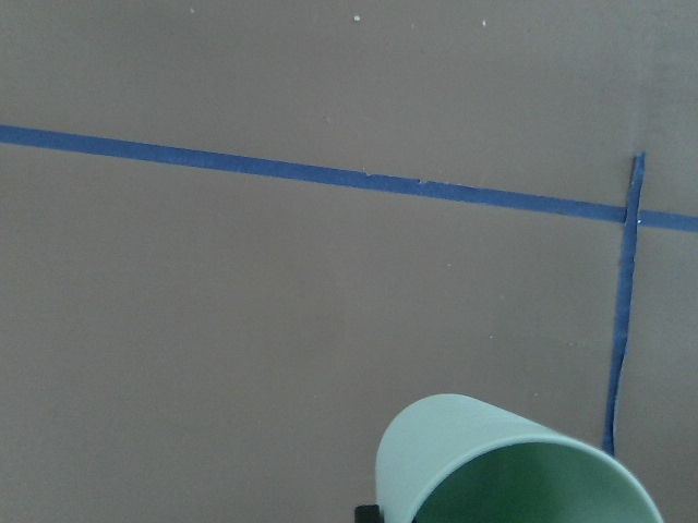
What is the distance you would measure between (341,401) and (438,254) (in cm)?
10.3

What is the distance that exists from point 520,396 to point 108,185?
26.9 cm

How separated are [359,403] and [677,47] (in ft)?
0.966

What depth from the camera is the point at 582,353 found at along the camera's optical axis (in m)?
0.306

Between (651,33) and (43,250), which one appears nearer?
(43,250)

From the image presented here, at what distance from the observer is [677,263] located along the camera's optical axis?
1.026 feet

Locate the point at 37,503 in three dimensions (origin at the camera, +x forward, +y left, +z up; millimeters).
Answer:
(281, 174, -135)

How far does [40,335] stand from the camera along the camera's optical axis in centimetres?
28.3

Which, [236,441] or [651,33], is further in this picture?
[651,33]

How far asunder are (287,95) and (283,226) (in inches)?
3.01

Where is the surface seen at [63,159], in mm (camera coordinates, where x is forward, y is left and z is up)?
(285, 161, 59)

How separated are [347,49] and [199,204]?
4.93 inches

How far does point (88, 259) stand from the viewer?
285mm

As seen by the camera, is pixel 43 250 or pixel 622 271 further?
pixel 622 271

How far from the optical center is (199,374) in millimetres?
289

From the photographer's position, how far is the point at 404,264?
29.8 cm

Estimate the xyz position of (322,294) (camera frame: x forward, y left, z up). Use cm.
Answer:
(29.4, 1.6, -1.8)

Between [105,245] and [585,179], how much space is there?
0.937ft

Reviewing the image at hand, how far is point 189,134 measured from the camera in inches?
11.46

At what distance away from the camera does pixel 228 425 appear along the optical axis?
290 millimetres

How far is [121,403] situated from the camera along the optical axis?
0.937ft
